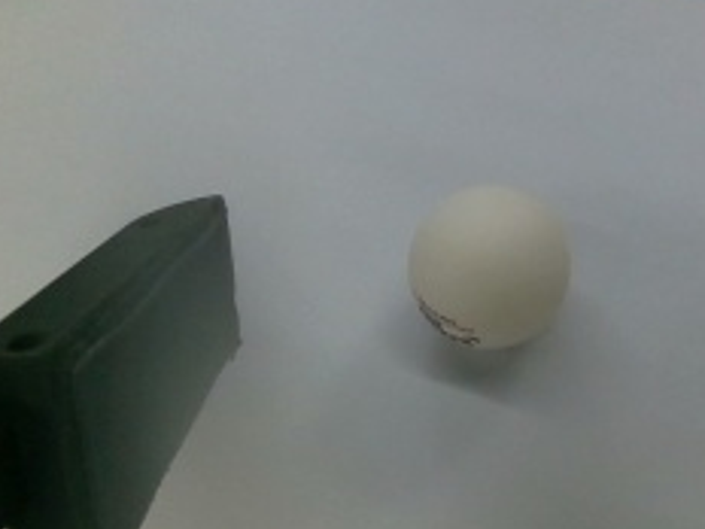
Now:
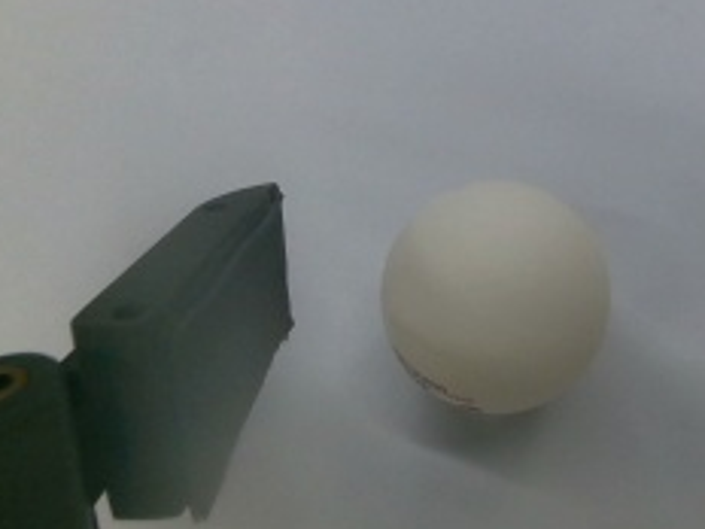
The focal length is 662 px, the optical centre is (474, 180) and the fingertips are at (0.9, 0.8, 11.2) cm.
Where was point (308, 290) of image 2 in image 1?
[340, 272]
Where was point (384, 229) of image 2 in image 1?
[397, 226]
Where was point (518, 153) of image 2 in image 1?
[504, 180]
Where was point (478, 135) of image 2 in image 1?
[471, 166]
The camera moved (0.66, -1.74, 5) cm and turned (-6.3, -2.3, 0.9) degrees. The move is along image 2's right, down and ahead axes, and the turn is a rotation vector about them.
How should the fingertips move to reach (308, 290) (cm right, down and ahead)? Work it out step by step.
Match in image 1: (340, 272)
Lens distortion: small
With the camera's turn undone = (340, 272) rotated by (6.3, 2.3, -0.9) degrees = (369, 200)
Disparity in y = 200 - 290 = -90 px
Pixels from centre = 200 - 180 = 20 px
Depth = (focal length * move down - pixels from centre * move ahead) / disparity = (662 * (-1.74) - 20 * 5) / (-90) = (-1151.88 - 100) / (-90) = -1251.88 / (-90) = 13.9 cm
Right of the camera = (x - centre x) * depth / focal length = (308 - 474) * 13.9 / 662 = -3.5 cm
Down from the camera = (y - centre y) * depth / focal length = (290 - 180) * 13.9 / 662 = 2.3 cm
From the fingertips = (right, down, depth) - fingertips = (-3.5, 2.3, 13.9) - (0.9, 0.8, 11.2) = (-4.4, 1.5, 2.7) cm
Between the fingers? no
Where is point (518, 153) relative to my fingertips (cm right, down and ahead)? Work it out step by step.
Match in image 1: (504, 180)
Lens distortion: small
With the camera's turn undone = (504, 180) rotated by (6.3, 2.3, -0.9) degrees = (530, 106)
Disparity in y = 106 - 153 = -47 px
Pixels from centre = 106 - 180 = -74 px
Depth = (focal length * move down - pixels from centre * move ahead) / disparity = (662 * (-1.74) - (-74) * 5) / (-47) = (-1151.88 - (-370)) / (-47) = -781.88 / (-47) = 16.6 cm
Right of the camera = (x - centre x) * depth / focal length = (518 - 474) * 16.6 / 662 = 1.1 cm
Down from the camera = (y - centre y) * depth / focal length = (153 - 180) * 16.6 / 662 = -0.7 cm
From the fingertips = (right, down, depth) - fingertips = (1.1, -0.7, 16.6) - (0.9, 0.8, 11.2) = (0.2, -1.5, 5.4) cm
Between the fingers? no
